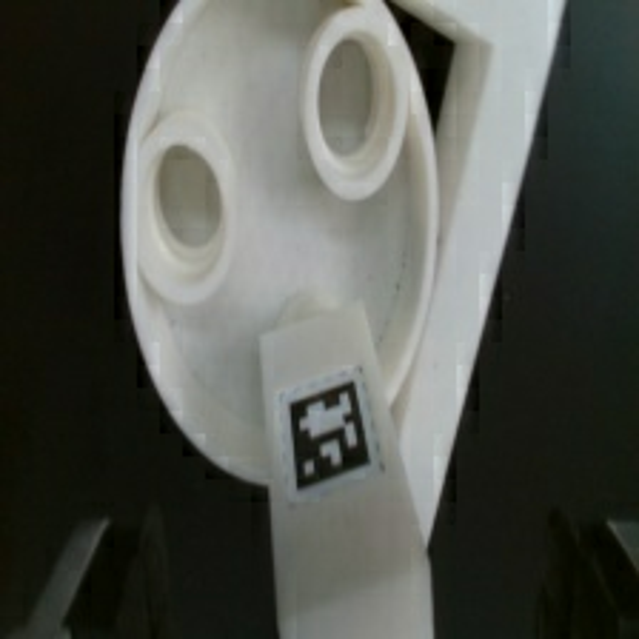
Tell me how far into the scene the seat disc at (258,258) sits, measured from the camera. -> 6.5 inches
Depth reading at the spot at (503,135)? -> 5.9 inches
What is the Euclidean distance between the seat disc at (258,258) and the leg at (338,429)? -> 2.2 inches
